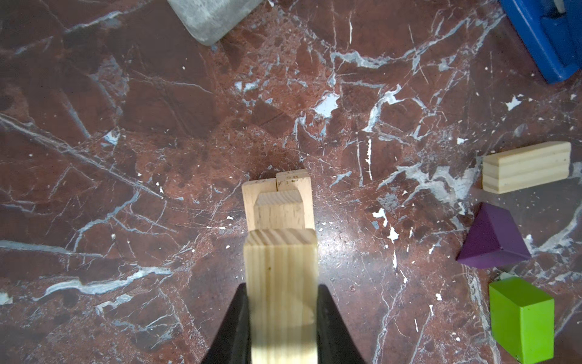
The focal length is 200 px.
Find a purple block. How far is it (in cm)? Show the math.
Pixel: (491, 240)
Endpoints: (489, 267), (511, 215)
Size in pixels = sqrt((511 - 489)**2 + (267 - 215)**2) = 56 px
Real size ~ 4.8 cm
Depth = focal length * real size / size in pixels = 200 * 4.8 / 56 = 17.1 cm
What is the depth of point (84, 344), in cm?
19.6
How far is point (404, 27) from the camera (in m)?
0.157
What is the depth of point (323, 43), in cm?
15.6
